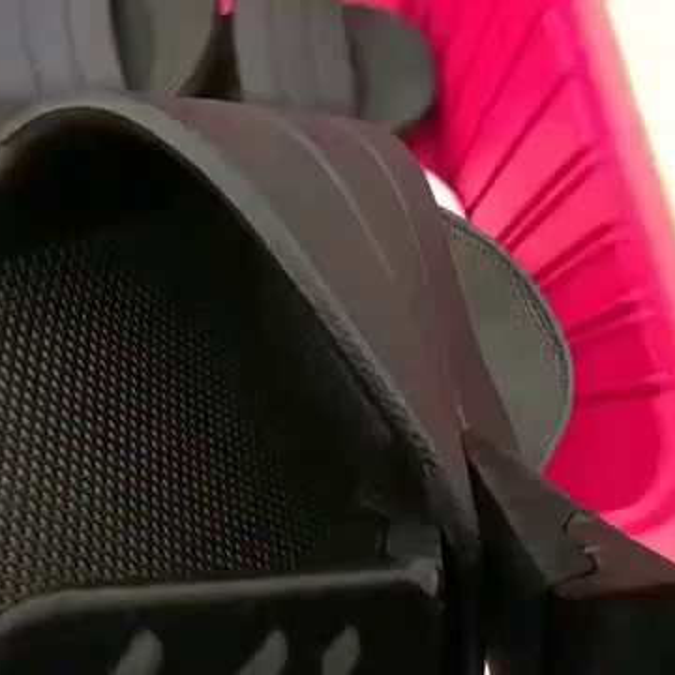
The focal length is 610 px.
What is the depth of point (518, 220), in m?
0.325
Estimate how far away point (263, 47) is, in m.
0.351
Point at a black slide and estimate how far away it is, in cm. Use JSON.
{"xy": [334, 59], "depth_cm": 35.9}
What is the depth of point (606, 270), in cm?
26.0
